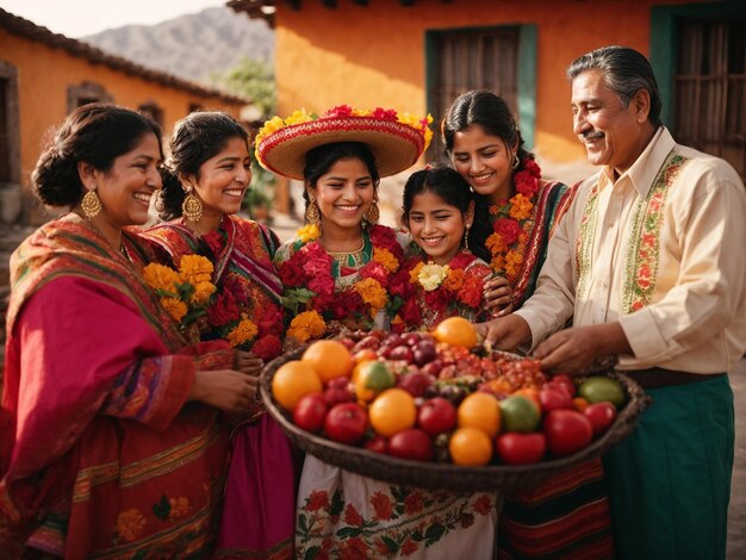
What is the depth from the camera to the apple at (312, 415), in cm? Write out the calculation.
Opposite edges: (313, 392), (313, 433)
Real span across the view ≈ 13.7 cm
Span in pixels = 433 − 392 = 41 px
Focal length ≈ 660 px
Depth = focal length × real span / span in pixels = 660 × 13.7 / 41 = 220.5 cm
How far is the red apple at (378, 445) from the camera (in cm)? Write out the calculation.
Opposite edges: (364, 444), (388, 444)
Real span across the view ≈ 7.5 cm
Span in pixels = 388 − 364 = 24 px
Depth = focal length × real span / span in pixels = 660 × 7.5 / 24 = 206.2 cm
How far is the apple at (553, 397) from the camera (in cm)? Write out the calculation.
Opposite edges: (539, 397), (572, 397)
Real span across the view ≈ 11.5 cm
Span in pixels = 572 − 539 = 33 px
Depth = focal length × real span / span in pixels = 660 × 11.5 / 33 = 230.0 cm
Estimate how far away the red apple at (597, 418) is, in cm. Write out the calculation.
Opposite edges: (589, 422), (615, 407)
Real span across the view ≈ 10.1 cm
Span in pixels = √((615 − 589)² + (422 − 407)²) = 30 px
Depth = focal length × real span / span in pixels = 660 × 10.1 / 30 = 222.2 cm
